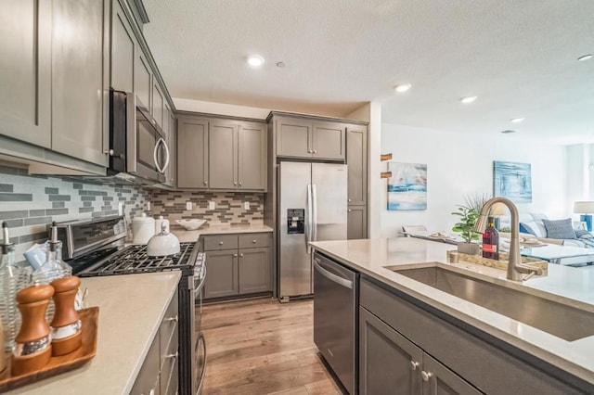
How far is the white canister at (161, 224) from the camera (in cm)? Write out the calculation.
Endpoints: (160, 215), (160, 232)
Actual size ≈ 16.6 cm
Size in pixels = 232 - 215 = 17 px
Focal length ≈ 250 px
Depth = focal length · actual size / size in pixels = 250 · 16.6 / 17 = 244.1 cm
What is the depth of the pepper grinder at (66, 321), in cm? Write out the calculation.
Endpoints: (65, 276), (67, 354)
Actual size ≈ 18.8 cm
Size in pixels = √((67 - 65)² + (354 - 276)²) = 78 px
Depth = focal length · actual size / size in pixels = 250 · 18.8 / 78 = 60.3 cm
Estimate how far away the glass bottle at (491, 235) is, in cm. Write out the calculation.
Endpoints: (490, 216), (490, 258)
Actual size ≈ 22.4 cm
Size in pixels = 258 - 216 = 42 px
Depth = focal length · actual size / size in pixels = 250 · 22.4 / 42 = 133.3 cm
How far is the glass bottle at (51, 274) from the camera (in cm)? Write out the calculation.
Endpoints: (54, 223), (49, 322)
Actual size ≈ 33.5 cm
Size in pixels = √((54 - 49)² + (322 - 223)²) = 99 px
Depth = focal length · actual size / size in pixels = 250 · 33.5 / 99 = 84.6 cm
